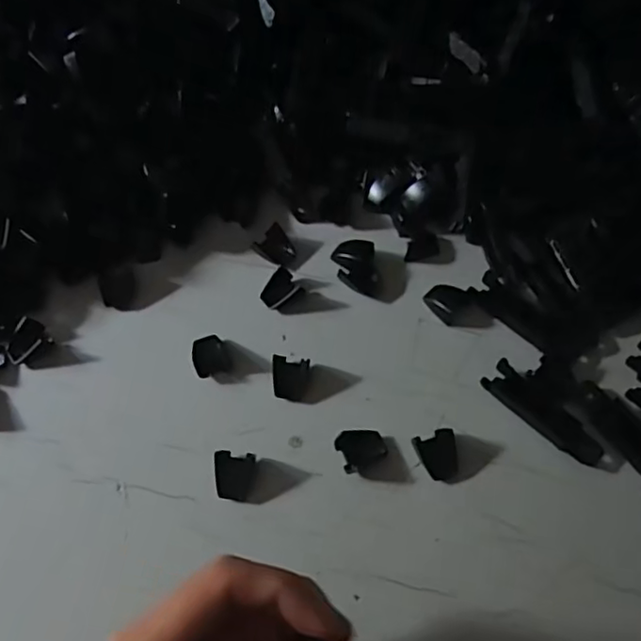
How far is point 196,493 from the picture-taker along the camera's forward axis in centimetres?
29.2

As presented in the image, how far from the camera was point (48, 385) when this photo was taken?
0.324 metres

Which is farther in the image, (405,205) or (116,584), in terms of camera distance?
(405,205)

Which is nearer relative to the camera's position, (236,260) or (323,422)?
(323,422)

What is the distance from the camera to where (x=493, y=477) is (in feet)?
0.983

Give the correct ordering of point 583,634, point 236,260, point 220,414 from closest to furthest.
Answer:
point 583,634 < point 220,414 < point 236,260

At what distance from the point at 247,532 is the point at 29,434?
0.407 feet

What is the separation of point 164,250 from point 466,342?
182mm

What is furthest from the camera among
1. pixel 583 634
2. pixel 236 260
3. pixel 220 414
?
pixel 236 260

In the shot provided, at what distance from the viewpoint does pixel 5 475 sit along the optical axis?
0.977ft

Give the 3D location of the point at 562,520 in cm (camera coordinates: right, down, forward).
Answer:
(11.4, 9.4, 29.1)

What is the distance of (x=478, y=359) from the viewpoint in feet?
1.081

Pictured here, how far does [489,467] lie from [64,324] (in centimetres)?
23.9

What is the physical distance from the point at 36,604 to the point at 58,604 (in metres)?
0.011

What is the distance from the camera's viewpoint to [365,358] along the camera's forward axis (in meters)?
0.332

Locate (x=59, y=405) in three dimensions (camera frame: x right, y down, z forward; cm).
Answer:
(-13.7, 4.5, 31.9)

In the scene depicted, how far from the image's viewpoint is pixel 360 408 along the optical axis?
317mm

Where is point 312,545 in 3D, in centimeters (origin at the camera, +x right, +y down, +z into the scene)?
(-0.4, 10.5, 28.4)

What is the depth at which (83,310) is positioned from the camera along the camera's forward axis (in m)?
0.345

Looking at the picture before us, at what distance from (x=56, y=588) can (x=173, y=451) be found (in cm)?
8.1

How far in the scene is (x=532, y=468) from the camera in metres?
0.302

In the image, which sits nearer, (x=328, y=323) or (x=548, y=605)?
(x=548, y=605)

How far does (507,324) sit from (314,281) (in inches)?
4.28
